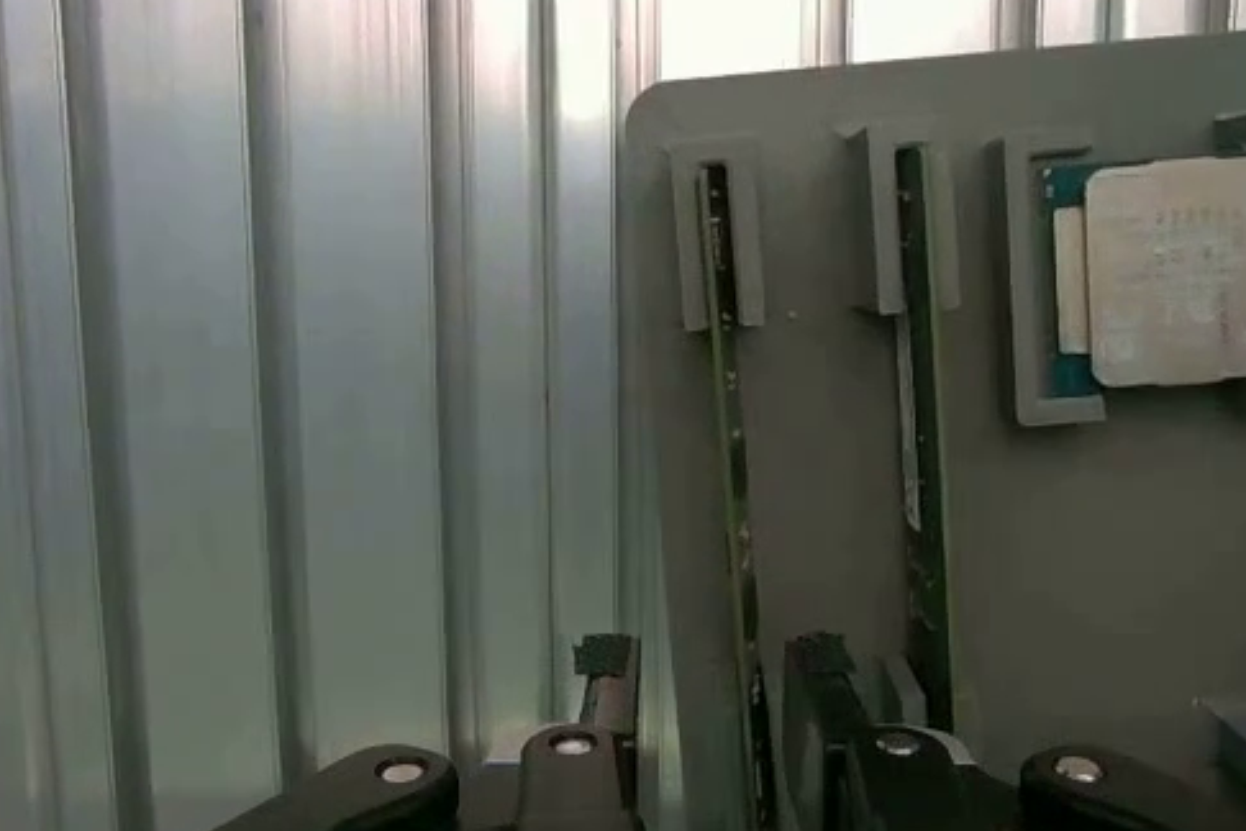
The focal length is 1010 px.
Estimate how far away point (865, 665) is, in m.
0.21
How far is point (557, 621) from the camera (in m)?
0.23
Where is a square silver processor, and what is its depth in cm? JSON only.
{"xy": [1188, 242], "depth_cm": 19.3}
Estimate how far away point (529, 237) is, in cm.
21.9
